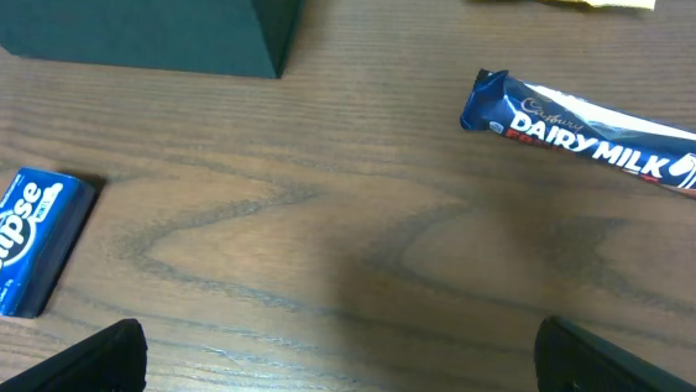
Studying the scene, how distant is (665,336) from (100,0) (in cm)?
32.5

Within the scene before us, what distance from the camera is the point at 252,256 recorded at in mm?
213

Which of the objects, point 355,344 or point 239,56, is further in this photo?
point 239,56

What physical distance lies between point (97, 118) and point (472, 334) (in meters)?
0.26

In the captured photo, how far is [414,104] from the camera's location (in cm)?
24.5

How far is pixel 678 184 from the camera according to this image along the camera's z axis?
0.20 meters

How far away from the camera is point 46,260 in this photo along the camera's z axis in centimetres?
20.3

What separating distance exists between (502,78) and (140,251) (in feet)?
0.72

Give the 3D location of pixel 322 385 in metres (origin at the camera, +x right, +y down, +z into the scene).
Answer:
(-0.012, 0.089, 0.187)

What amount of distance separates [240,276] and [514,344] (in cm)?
13.9

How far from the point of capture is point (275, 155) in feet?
0.78

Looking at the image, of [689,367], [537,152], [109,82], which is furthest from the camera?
[109,82]

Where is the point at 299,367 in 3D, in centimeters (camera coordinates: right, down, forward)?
(-2.3, 8.3, 19.0)

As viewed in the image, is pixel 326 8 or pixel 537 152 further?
pixel 326 8

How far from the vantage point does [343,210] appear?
0.22 metres

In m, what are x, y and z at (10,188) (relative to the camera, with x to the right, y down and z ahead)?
(-0.185, -0.004, 0.211)

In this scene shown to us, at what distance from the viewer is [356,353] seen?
0.628 ft

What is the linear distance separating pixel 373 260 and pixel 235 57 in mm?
144

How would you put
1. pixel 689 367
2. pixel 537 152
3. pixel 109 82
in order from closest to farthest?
pixel 689 367, pixel 537 152, pixel 109 82

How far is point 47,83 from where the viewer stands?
270 millimetres

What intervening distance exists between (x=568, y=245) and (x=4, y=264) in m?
0.29

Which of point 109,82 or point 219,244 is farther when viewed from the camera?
point 109,82

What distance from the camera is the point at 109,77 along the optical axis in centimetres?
26.8
